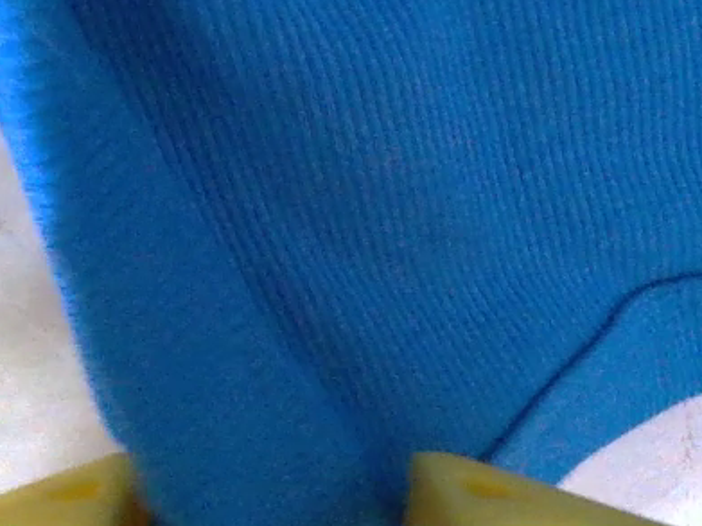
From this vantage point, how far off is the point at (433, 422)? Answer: The z-distance from the camera to the point at (433, 422) is 109 mm.
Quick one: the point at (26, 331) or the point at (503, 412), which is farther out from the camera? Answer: Comparing how far the point at (503, 412) and the point at (26, 331) are from the camera, the farther is the point at (503, 412).
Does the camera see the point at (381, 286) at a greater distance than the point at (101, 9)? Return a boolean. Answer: True
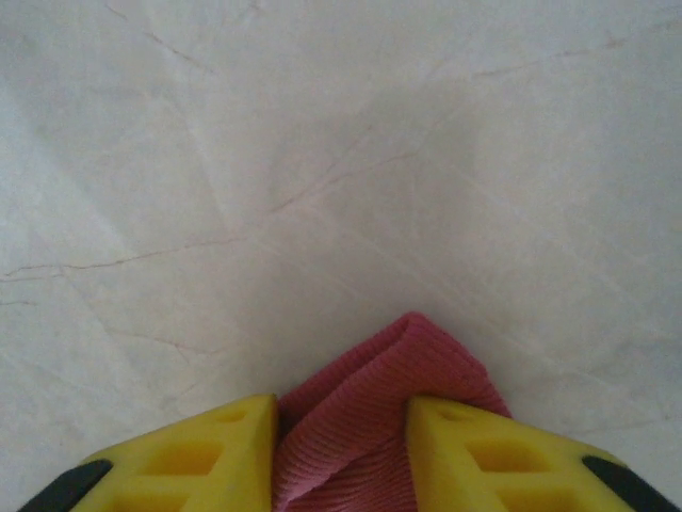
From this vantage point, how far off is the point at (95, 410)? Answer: The z-distance from the camera to the point at (95, 410) is 106 mm.
